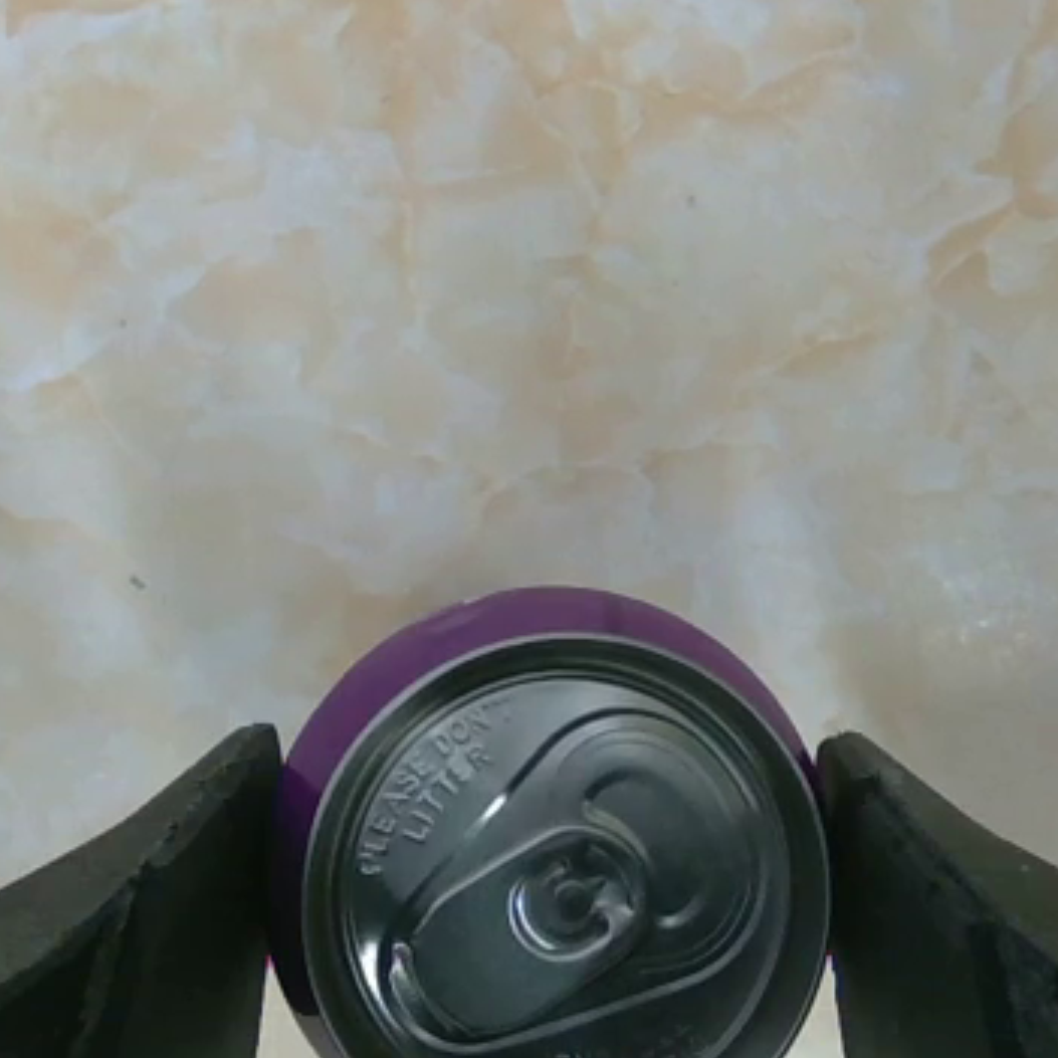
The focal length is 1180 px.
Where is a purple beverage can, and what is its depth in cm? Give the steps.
Location: (553, 911)
Opposite edges: (275, 880), (827, 880)
Apparent span = 827 - 275 = 552 px
Physical span ≈ 5.8 cm
Depth = focal length * physical span / apparent span = 1180 * 5.8 / 552 = 12.4 cm
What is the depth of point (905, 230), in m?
0.243
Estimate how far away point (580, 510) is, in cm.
24.1
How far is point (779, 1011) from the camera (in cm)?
12.3
